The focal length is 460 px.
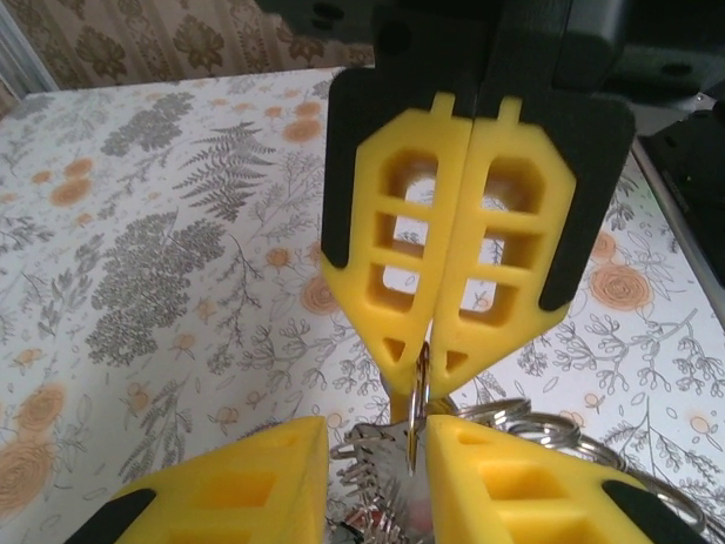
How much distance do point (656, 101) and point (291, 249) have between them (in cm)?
29.0

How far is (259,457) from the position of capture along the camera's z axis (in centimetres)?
7.4

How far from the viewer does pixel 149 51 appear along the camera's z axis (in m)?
0.615

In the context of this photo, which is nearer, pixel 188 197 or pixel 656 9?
pixel 656 9

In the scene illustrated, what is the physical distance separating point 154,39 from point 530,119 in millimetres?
672

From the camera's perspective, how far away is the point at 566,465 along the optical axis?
0.226 ft

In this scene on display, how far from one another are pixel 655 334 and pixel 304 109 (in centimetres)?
39.6

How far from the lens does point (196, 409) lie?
11.34 inches

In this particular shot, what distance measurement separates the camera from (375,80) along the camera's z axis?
0.261 feet

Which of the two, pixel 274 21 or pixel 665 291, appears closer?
pixel 665 291

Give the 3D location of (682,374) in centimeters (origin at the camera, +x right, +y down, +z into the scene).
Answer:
(18.8, 6.0, 26.4)

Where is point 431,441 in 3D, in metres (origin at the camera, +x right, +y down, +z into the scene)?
(0.013, 0.032, 0.086)

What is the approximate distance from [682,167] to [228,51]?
1.785 feet

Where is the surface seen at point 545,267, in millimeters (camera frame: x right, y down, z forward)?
(35, -1, 86)

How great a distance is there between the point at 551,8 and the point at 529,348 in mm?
247

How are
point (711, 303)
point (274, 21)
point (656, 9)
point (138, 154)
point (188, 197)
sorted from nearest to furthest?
point (656, 9) → point (711, 303) → point (188, 197) → point (138, 154) → point (274, 21)

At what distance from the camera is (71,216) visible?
431 mm

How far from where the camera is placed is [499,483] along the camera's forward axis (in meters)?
0.072

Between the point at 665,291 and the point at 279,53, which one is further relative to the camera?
the point at 279,53

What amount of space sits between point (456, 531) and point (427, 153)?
62mm

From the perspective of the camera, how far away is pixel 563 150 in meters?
0.076

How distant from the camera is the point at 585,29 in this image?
6.9cm

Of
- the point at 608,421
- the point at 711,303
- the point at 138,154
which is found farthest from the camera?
the point at 138,154
